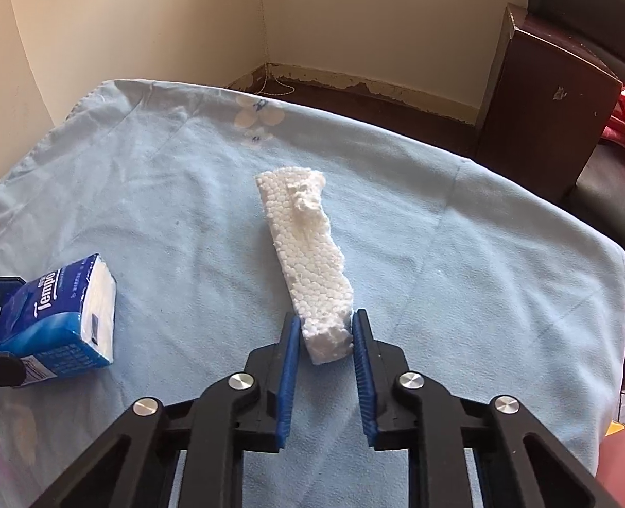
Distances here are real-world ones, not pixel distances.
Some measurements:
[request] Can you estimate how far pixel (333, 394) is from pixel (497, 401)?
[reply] 0.069 m
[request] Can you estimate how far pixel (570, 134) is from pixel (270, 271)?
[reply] 0.477 m
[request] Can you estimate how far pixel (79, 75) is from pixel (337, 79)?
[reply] 1.023 m
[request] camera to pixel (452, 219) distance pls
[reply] 0.166 m
